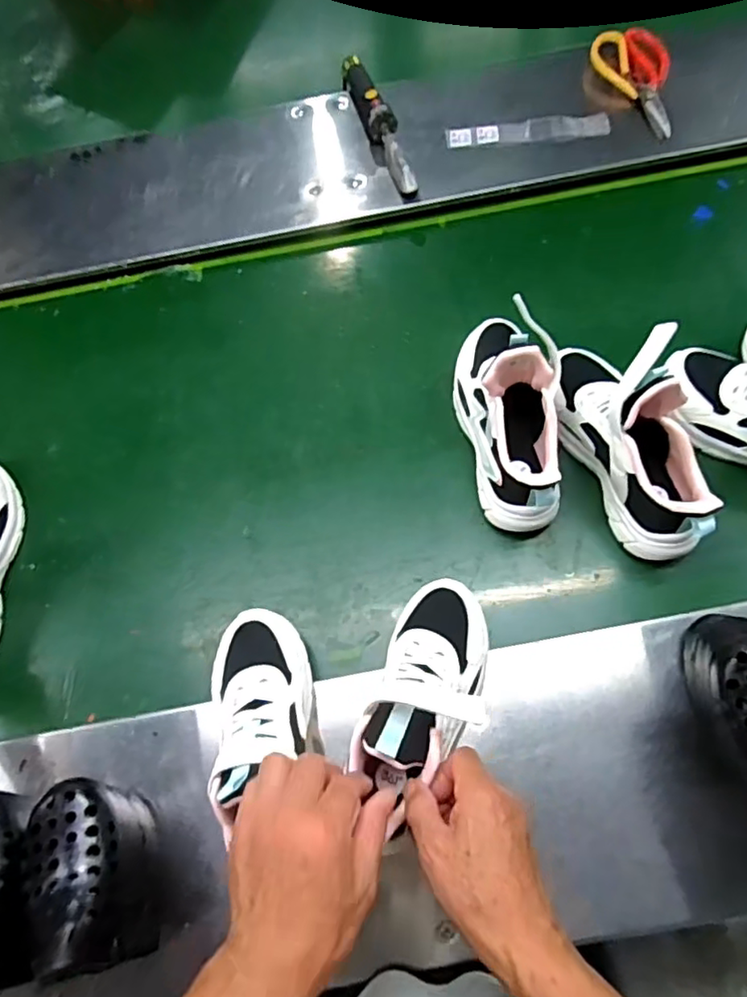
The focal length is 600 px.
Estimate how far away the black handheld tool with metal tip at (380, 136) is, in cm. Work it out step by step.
Opposite edges: (347, 57), (415, 198)
Actual size across the view ≈ 21.1 cm
Size in the image = √((415 − 347)² + (198 − 57)²) = 157 px
Distance = focal length × actual size ÷ size in the image = 600 × 21.1 ÷ 157 = 80.6 cm
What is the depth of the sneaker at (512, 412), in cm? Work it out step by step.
Opposite edges: (499, 317), (512, 534)
Actual size across the view ≈ 22.2 cm
Size in the image = √((512 − 499)² + (534 − 317)²) = 217 px
Distance = focal length × actual size ÷ size in the image = 600 × 22.2 ÷ 217 = 61.4 cm
